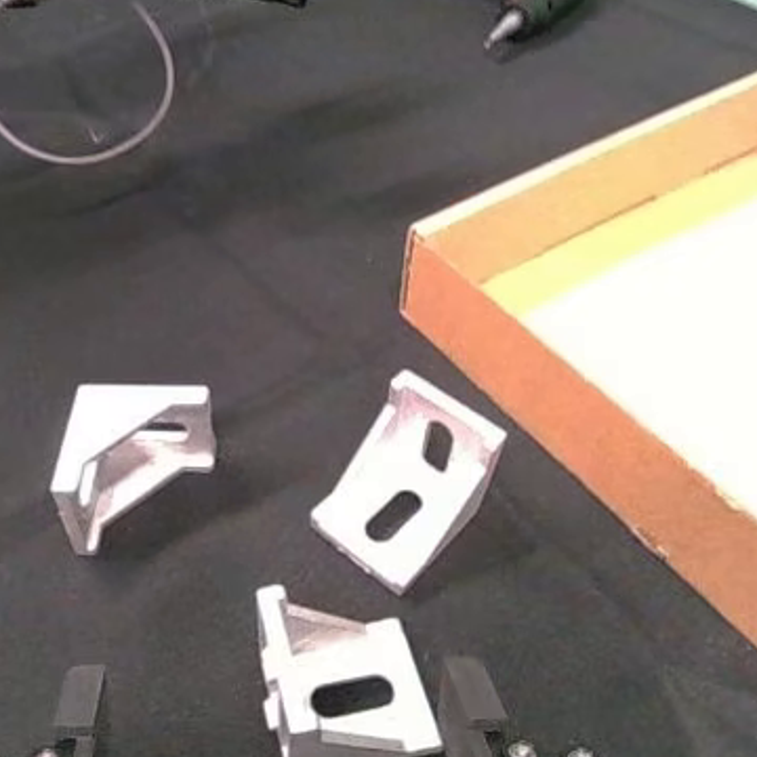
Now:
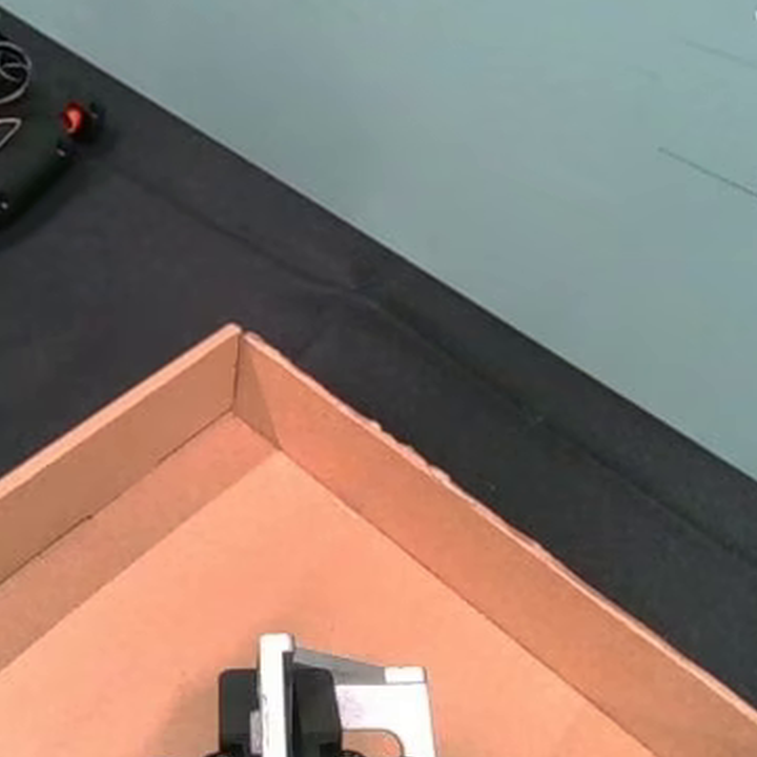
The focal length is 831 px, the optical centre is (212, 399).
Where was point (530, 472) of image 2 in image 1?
out of view
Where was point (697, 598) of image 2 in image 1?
out of view
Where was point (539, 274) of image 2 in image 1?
out of view
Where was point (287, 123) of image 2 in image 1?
hidden
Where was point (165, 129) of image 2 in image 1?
out of view
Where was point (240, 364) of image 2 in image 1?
out of view
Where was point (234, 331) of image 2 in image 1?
out of view
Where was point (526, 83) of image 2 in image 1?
out of view
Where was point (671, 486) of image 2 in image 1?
out of view
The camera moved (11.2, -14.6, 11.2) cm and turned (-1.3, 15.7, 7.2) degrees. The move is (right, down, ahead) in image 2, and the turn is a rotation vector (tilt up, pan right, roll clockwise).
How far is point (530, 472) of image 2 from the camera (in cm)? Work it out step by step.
Same point in image 1: out of view, so can't triangulate
Depth by eye: about 29.1 cm
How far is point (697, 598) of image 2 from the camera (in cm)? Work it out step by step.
Same point in image 1: out of view, so can't triangulate
Depth by eye: about 26.5 cm
